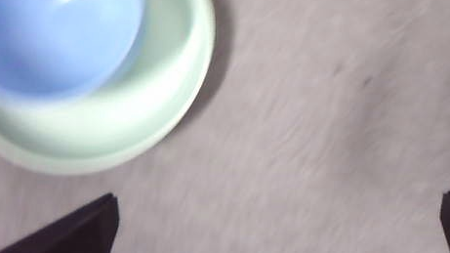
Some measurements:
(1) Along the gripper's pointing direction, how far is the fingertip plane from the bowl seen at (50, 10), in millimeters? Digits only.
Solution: 256
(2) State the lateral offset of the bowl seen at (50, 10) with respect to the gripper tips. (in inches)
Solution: left 7.3
